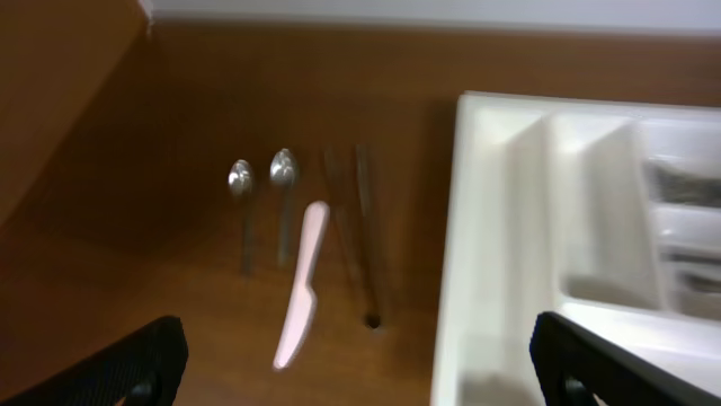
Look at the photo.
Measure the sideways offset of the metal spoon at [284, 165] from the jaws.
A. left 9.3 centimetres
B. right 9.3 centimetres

A. left 9.3 centimetres

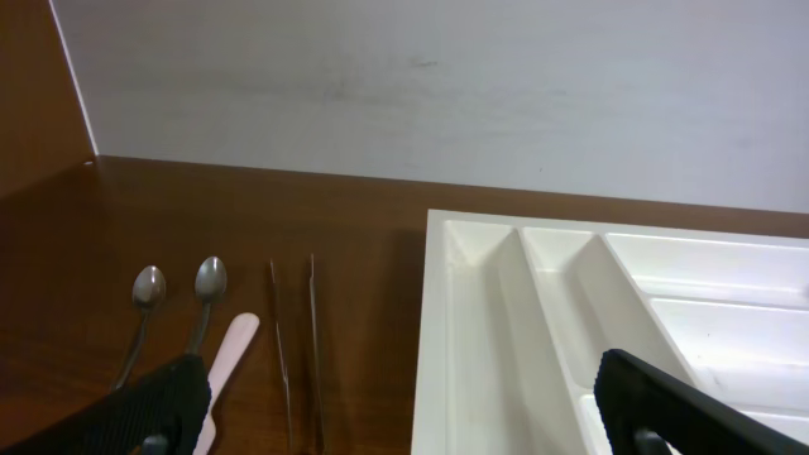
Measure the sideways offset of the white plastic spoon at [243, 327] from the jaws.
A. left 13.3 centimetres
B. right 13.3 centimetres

A. left 13.3 centimetres

